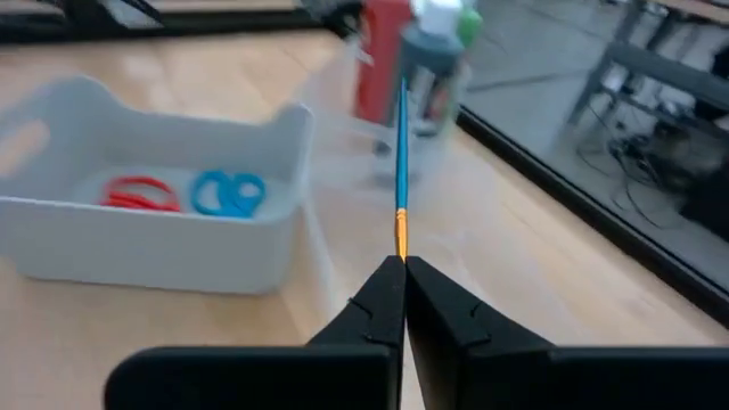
> camera to point (632, 221) distance pls
Report lengths in cm. Digits only.
35.4
> What's the depth to point (99, 349), in cm? Digits only.
21.2
> whether point (553, 144) is farther from the viewer than point (150, 223)
yes
> Which sits in front relative to the camera, point (22, 371) or point (694, 52)?
point (22, 371)
> Checking: how far is point (228, 54) from my camera right now, in cm? Digits only.
53.2
> Point (22, 371) and point (228, 54): distance, in cm? Digits only.
45.6
